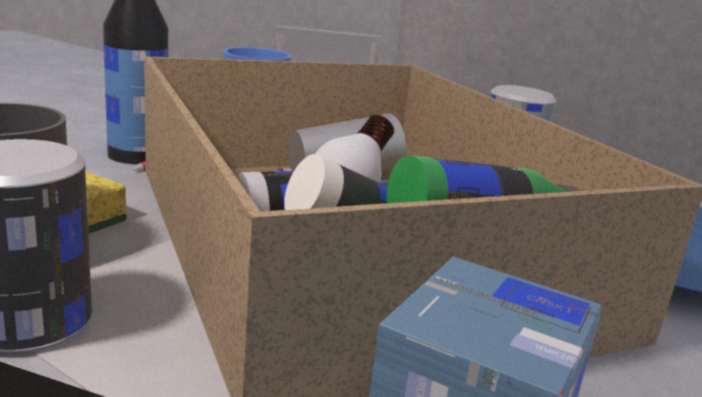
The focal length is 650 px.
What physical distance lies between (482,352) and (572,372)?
3.0 cm

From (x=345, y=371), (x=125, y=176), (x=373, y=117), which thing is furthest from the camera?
(x=125, y=176)

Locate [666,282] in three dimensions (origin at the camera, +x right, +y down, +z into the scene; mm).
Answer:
(214, 57, 442)

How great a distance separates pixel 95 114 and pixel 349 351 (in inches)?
25.42

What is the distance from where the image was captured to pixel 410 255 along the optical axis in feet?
1.134

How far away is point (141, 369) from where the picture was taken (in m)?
0.379

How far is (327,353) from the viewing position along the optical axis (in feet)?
1.143

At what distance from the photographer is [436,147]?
27.96 inches

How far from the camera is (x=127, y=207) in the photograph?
0.596 m

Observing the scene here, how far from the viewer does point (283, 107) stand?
709 millimetres

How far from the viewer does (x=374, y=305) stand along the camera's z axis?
1.145 feet

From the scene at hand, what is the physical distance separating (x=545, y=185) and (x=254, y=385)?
0.234 meters

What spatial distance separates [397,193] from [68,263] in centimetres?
20.3

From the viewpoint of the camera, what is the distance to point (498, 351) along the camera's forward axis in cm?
22.5

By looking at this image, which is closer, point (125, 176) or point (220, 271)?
point (220, 271)

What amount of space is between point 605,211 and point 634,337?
114 millimetres

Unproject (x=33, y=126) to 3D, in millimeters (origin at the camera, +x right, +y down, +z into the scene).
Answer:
(-237, -54, 487)

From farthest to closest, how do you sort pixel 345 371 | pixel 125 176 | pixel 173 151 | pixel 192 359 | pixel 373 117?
pixel 125 176 → pixel 373 117 → pixel 173 151 → pixel 192 359 → pixel 345 371

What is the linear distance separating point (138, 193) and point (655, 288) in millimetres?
455

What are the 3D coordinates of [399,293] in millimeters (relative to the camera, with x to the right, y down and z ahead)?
(26, 51, 352)

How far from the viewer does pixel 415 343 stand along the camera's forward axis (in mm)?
229

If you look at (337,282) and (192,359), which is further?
(192,359)
